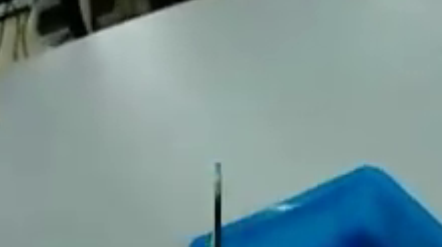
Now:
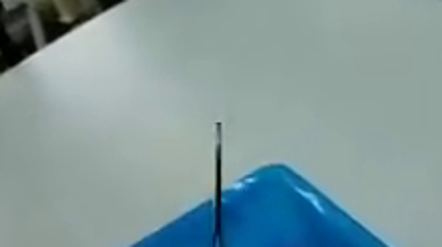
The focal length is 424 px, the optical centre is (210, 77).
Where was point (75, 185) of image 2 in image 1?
[172, 156]
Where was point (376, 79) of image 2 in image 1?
[426, 120]
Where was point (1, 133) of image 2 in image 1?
[84, 96]
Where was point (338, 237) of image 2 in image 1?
[408, 220]
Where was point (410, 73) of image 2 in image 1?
out of view
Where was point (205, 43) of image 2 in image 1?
[284, 57]
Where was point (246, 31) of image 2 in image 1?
[320, 54]
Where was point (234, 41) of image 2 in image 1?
[310, 61]
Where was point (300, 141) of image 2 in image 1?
[366, 155]
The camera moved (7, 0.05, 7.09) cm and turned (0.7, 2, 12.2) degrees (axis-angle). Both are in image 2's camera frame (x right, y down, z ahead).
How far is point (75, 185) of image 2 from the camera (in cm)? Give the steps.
In image 1: (172, 156)
Lens distortion: too large to triangulate
Depth by eye ~ 29.8 cm
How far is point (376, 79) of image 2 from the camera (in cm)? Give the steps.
In image 1: (426, 120)
Lens distortion: too large to triangulate
Depth by eye ~ 28.2 cm
